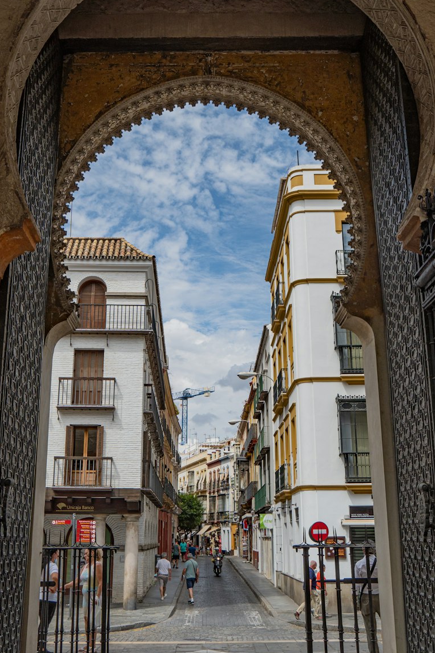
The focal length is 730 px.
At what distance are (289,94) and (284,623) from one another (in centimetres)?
1148

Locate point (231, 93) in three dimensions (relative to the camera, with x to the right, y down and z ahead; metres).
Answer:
(0.12, -1.97, 6.14)

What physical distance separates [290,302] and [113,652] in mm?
11112

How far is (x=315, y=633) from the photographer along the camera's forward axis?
1214 centimetres

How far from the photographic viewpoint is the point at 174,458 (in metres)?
48.9

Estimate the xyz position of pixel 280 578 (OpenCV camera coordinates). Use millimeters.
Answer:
(2007, 8021, 23716)

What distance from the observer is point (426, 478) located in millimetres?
4422

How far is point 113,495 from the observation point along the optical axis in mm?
19089

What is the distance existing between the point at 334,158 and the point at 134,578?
48.8 feet

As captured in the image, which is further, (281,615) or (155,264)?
(155,264)

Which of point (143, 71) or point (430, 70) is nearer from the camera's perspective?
point (430, 70)

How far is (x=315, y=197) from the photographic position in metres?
18.2

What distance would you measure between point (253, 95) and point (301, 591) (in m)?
14.2

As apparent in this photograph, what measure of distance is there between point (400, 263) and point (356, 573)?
5485 mm

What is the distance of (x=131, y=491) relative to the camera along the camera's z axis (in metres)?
19.2

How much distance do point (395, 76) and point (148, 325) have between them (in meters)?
16.7

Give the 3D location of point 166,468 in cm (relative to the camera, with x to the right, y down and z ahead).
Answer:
(-263, 729, 3787)

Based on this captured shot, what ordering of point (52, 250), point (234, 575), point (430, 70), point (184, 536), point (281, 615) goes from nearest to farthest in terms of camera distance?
point (430, 70)
point (52, 250)
point (281, 615)
point (234, 575)
point (184, 536)

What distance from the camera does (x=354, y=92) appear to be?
612 centimetres

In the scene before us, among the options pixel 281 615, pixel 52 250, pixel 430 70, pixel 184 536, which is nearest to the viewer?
pixel 430 70

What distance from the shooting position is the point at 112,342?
20.6 meters

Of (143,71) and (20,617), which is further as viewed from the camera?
(143,71)

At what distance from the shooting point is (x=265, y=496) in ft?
96.4
